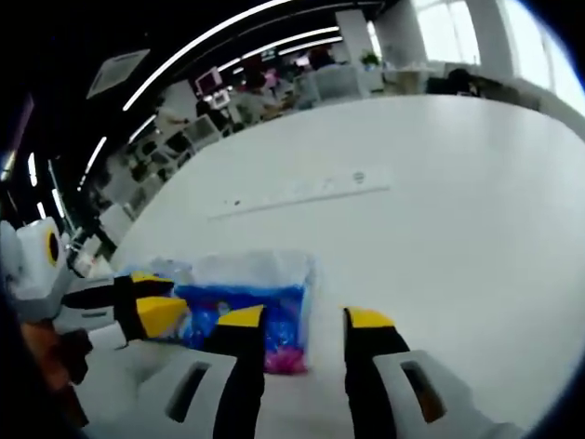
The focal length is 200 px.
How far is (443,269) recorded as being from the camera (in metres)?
0.133

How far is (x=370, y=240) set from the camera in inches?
7.34

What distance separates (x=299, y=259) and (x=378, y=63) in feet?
10.783

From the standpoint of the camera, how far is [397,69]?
6.337 ft

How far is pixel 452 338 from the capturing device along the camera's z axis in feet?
0.294

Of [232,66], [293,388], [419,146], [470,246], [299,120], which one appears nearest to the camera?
[293,388]

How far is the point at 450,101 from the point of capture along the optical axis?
0.435m

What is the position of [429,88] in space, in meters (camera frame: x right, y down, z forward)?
(1.524, -1.506, 1.465)

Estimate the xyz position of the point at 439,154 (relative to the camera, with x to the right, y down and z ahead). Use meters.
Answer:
(0.239, -0.108, 0.246)

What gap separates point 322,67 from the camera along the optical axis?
56.16 inches

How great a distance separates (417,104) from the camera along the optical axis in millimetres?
461

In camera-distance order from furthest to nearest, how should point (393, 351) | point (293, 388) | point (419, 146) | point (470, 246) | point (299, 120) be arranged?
point (299, 120) → point (419, 146) → point (470, 246) → point (293, 388) → point (393, 351)

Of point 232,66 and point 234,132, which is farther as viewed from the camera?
point 232,66

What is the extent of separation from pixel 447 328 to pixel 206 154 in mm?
871

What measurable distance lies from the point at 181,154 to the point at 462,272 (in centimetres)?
293.1

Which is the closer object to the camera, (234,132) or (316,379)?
(316,379)

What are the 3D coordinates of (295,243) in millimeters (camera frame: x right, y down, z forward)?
(3, 26, 220)

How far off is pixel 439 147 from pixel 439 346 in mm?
317

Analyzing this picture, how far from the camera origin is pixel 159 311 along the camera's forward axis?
12.0 cm

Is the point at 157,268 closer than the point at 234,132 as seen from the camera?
Yes

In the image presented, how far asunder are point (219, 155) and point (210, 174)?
153mm

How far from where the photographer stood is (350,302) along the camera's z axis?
14.9 cm

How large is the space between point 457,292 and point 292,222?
19.8 centimetres
